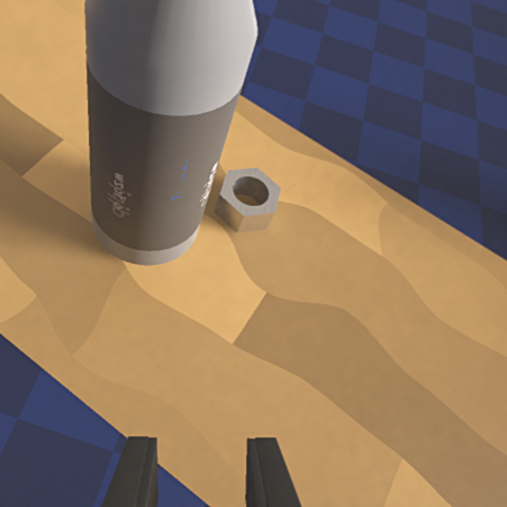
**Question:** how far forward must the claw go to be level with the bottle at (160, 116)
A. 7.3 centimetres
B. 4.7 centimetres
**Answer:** B

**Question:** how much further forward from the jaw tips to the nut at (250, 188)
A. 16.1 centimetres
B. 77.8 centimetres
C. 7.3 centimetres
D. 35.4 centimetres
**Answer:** A

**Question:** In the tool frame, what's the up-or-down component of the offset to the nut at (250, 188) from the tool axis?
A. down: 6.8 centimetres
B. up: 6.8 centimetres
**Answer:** B

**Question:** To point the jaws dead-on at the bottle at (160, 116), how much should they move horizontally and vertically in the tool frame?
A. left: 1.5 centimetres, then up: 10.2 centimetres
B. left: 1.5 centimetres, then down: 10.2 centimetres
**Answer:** A

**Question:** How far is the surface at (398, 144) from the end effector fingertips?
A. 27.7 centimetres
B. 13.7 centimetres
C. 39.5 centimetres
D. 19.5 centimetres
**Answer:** A

